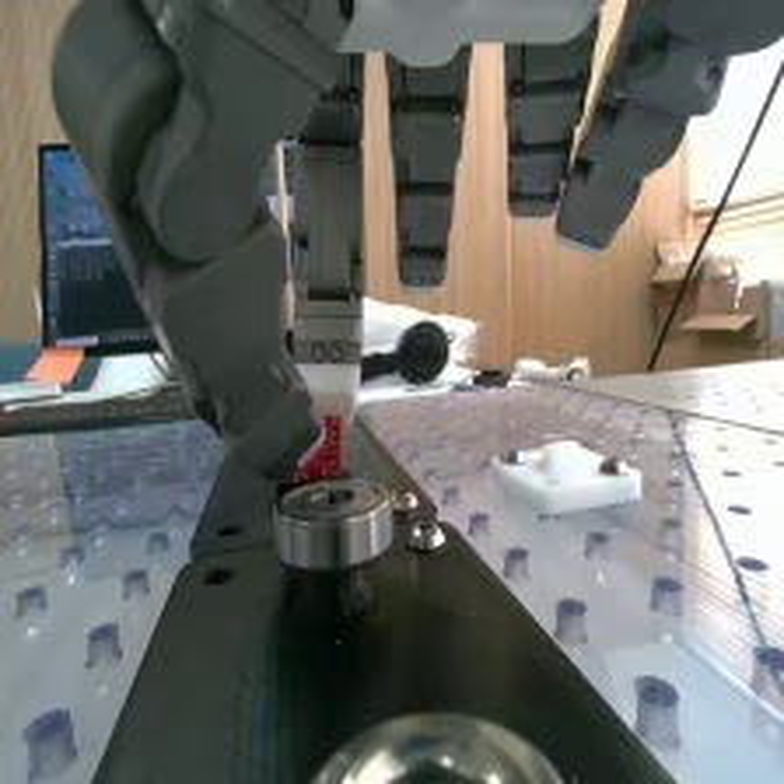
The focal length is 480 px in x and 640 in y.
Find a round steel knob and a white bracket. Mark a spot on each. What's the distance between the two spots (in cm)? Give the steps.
Round steel knob: at (334, 523), depth ≈ 8.7 cm
White bracket: at (568, 477), depth ≈ 15.9 cm
Difference in the image plane ≈ 6.8 cm
Depth difference = 15.9 - 8.7 = 7.2 cm
Distance = √(difference in the image plane² + depth difference²) = √(6.8² + 7.2²) = 9.9 cm
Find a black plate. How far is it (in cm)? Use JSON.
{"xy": [351, 673], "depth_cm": 7.6}
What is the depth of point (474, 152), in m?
2.66
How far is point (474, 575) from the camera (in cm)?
10.3
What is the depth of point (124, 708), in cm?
7.1
